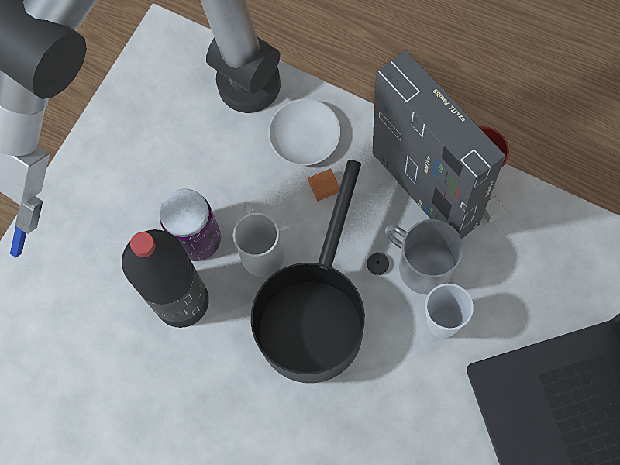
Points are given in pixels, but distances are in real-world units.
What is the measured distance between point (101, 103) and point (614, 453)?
1004mm

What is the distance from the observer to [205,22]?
2.637m

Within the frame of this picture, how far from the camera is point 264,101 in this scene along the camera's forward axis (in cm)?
165.0

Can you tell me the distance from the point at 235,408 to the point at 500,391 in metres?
0.405

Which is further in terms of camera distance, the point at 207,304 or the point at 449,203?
the point at 207,304

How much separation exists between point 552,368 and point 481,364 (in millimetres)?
107

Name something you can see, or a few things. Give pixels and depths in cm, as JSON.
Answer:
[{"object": "jar", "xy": [191, 223], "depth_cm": 147.3}, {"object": "mug", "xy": [428, 254], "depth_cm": 158.1}, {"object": "pot", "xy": [312, 308], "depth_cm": 156.2}, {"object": "cup", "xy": [448, 309], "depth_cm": 155.1}]

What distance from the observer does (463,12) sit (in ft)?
8.571

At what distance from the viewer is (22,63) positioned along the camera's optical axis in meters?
1.025

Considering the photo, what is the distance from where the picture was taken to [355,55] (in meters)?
2.587

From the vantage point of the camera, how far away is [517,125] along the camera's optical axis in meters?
2.506

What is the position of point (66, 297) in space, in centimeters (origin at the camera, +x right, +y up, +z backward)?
(-39.2, -10.4, -159.0)

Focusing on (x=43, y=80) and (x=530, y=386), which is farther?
(x=530, y=386)

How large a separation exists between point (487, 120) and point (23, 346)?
1.391 m

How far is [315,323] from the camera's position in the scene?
1555mm

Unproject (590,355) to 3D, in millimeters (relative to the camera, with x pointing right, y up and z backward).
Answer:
(429, -188, -1512)

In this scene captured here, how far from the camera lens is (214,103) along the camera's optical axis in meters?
1.684

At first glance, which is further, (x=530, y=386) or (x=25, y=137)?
(x=530, y=386)
